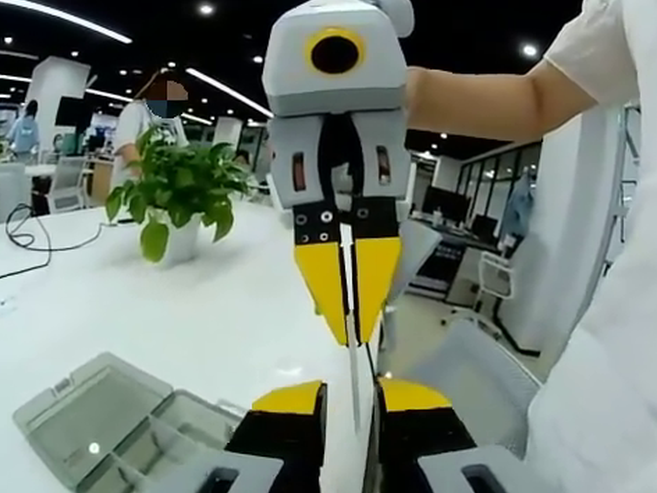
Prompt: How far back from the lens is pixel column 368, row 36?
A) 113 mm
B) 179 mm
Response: A

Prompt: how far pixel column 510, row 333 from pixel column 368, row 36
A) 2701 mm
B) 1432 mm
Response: A

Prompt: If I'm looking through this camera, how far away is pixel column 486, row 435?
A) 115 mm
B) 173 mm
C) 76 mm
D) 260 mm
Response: B

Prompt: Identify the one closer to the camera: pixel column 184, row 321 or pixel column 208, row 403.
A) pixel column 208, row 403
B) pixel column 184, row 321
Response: A

